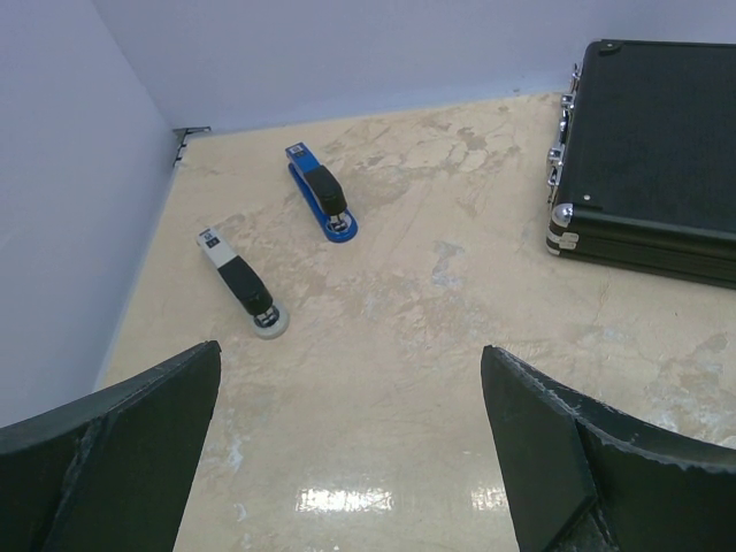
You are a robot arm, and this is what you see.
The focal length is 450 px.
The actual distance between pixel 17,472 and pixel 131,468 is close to 3.2 centimetres.
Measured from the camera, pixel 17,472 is 6.2 centimetres away.
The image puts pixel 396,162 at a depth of 55.3 centimetres.
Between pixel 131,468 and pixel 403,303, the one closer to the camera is pixel 131,468.
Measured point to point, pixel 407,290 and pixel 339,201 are 11.5 centimetres apart.
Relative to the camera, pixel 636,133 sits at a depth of 43.4 centimetres.
